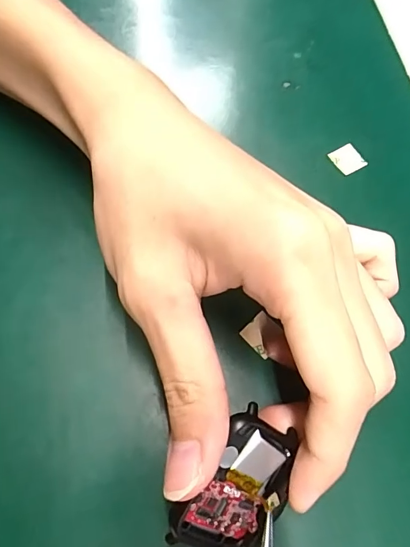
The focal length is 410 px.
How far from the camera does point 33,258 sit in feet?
0.616

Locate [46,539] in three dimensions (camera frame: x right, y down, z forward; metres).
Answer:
(-0.054, 0.091, 0.142)

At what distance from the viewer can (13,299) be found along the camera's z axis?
0.584 ft

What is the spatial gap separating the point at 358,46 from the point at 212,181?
0.190 meters

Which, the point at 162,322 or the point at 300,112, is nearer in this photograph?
the point at 162,322

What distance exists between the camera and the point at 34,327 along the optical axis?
17.4cm

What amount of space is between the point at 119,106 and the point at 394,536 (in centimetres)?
18.5

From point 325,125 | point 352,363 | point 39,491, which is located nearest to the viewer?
point 352,363

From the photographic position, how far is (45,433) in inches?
6.19

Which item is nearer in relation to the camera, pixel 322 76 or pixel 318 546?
pixel 318 546

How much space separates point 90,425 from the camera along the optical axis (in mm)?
159

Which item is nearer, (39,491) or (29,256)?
(39,491)

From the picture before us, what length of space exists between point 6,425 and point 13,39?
0.154 metres

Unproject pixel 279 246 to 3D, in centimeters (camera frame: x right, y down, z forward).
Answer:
(2.1, -0.8, 11.7)

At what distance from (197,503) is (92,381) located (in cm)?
6.2

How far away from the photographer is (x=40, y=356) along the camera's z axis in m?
0.169

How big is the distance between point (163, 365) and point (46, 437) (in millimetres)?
62

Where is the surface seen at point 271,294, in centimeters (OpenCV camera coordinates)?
(1.9, 0.6, 12.0)

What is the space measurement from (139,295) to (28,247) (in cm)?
8.6

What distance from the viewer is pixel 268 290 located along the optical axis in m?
0.120

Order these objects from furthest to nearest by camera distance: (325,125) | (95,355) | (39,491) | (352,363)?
1. (325,125)
2. (95,355)
3. (39,491)
4. (352,363)

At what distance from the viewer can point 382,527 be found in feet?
0.496

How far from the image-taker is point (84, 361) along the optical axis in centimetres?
16.8
